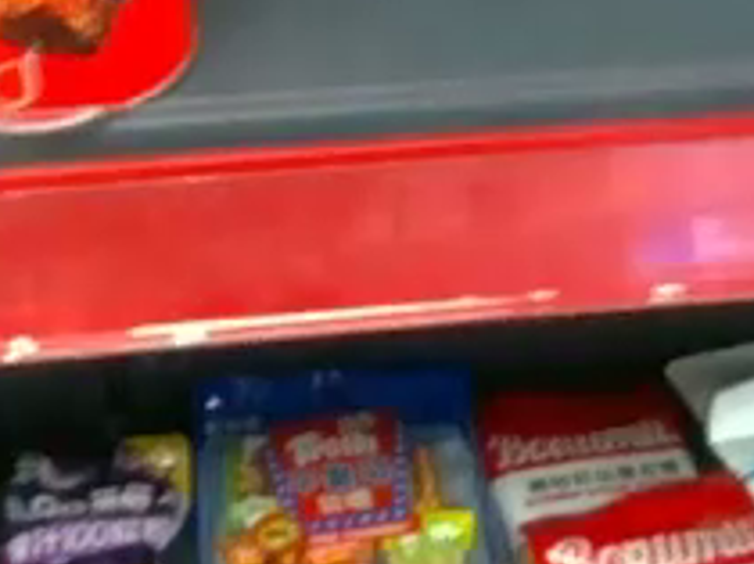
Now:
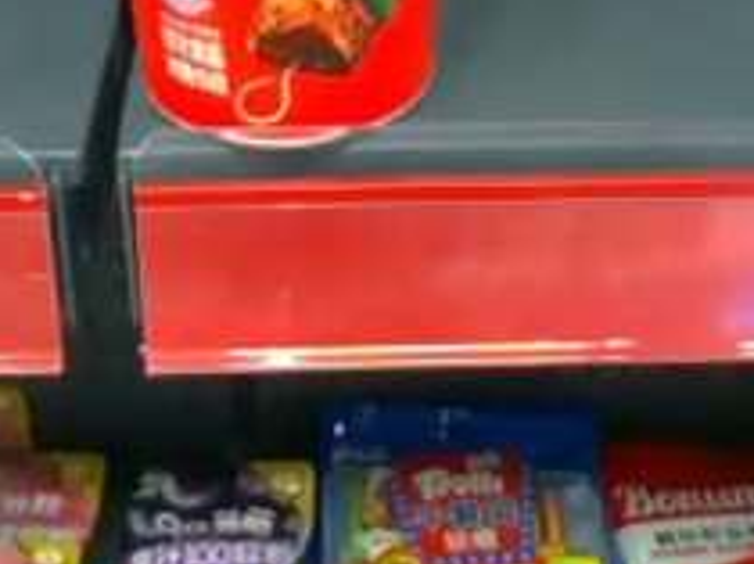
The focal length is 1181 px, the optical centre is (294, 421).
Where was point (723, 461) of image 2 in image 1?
[593, 405]
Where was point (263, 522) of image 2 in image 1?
[141, 498]
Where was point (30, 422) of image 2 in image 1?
out of view
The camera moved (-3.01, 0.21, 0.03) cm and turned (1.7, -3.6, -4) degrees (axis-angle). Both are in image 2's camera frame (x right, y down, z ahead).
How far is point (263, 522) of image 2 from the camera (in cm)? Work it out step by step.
In image 1: (141, 498)
Lens distortion: small
With the camera's turn undone = (141, 498) rotated by (-1.7, 3.6, 4) degrees = (209, 524)
Disparity in x = 209 - 263 = -54 px
Pixels from centre = 209 - 294 = -85 px
Depth = (focal length · move right - pixels from centre · move ahead) / disparity = (1181 · (-3.01) - (-85) · 0.03) / (-54) = (-3554.81 - (-2.55)) / (-54) = -3552.26 / (-54) = 65.8 cm
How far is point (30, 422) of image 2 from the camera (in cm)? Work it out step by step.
In image 1: out of view, so can't triangulate
Depth by eye ≈ 71.0 cm
